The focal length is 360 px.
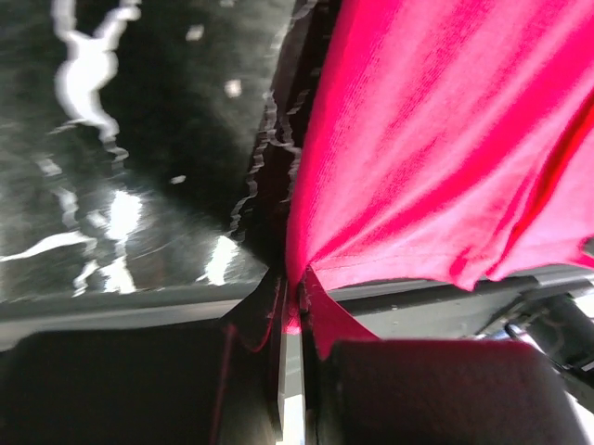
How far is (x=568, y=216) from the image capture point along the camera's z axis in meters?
0.202

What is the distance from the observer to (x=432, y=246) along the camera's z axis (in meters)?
0.180

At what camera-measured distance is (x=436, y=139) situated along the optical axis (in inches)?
4.93

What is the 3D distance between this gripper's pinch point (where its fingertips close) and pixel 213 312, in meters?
0.042

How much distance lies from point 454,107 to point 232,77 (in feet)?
0.243

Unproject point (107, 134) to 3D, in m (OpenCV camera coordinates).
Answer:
(-0.044, -0.021, 0.083)

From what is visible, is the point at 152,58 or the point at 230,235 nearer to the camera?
the point at 152,58

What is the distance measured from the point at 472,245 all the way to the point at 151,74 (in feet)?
0.571

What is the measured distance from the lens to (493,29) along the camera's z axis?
102mm

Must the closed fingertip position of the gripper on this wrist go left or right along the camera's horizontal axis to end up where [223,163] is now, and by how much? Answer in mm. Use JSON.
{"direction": "left", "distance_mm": 19}

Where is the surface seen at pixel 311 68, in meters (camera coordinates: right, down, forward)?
(0.003, -0.040, 0.092)

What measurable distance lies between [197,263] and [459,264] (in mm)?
145

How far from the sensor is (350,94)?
9.5cm

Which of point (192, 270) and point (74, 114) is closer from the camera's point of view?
point (74, 114)

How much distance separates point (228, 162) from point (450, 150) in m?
0.082

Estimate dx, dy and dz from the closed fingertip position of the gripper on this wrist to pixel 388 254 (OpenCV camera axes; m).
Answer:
(0.044, -0.006, 0.018)

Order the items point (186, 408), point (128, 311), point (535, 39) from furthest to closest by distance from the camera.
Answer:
point (128, 311), point (535, 39), point (186, 408)

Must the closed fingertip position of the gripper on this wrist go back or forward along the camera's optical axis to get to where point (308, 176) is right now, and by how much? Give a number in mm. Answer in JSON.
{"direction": "back", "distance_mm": 40}

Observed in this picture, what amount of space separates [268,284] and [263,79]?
6.3 centimetres

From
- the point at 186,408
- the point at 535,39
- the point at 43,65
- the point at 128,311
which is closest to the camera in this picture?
the point at 186,408

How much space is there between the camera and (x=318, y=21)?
0.274ft

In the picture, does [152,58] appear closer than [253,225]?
Yes

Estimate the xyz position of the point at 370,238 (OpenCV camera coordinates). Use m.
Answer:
(0.030, 0.005, 0.150)

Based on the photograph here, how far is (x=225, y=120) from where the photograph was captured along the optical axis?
0.093 meters

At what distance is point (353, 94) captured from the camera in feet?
0.313

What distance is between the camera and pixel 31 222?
0.092 m
